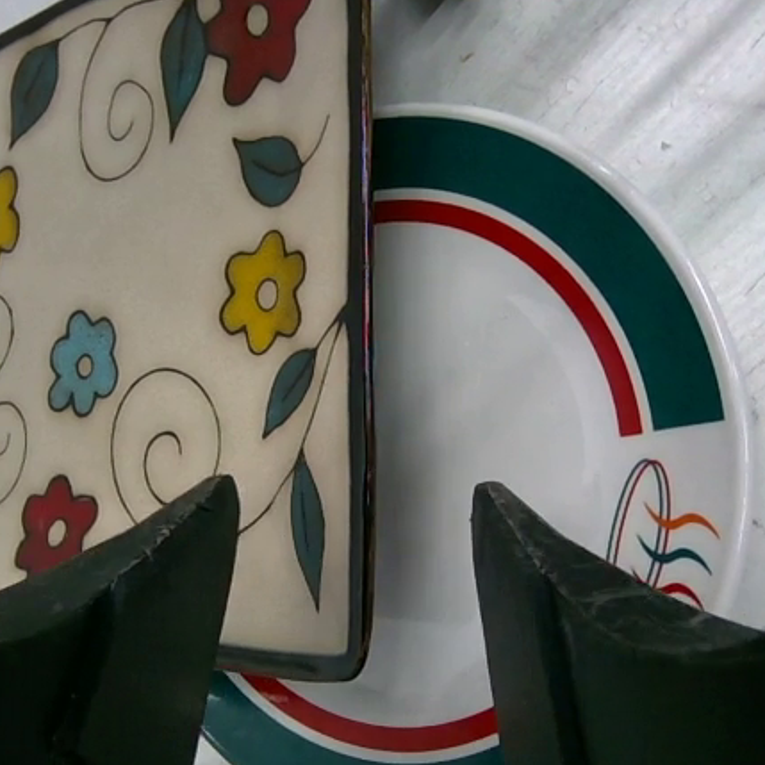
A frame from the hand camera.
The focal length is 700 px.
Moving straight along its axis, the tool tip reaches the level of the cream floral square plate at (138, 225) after 0.110 metres.
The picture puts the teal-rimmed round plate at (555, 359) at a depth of 0.186 metres.
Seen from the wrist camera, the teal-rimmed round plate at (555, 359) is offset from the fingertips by 0.052 metres right.
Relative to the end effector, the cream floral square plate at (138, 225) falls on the left.
